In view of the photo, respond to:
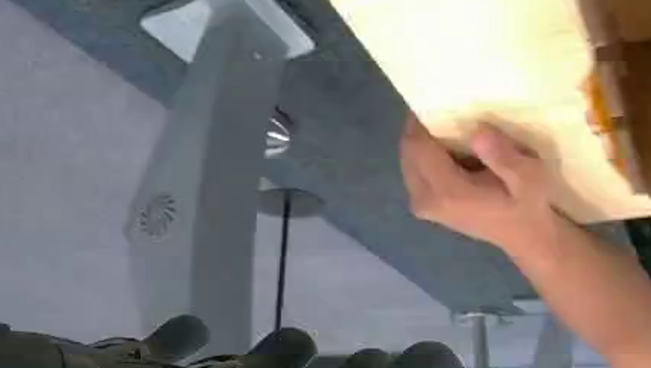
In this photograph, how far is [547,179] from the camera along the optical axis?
0.489 meters

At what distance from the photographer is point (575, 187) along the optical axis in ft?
1.772

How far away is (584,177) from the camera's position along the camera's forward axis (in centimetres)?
52.5

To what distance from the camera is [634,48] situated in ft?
0.798

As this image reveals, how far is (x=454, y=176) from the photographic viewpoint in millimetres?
476

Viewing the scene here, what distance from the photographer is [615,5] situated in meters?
0.232

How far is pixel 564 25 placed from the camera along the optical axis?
36.4 cm
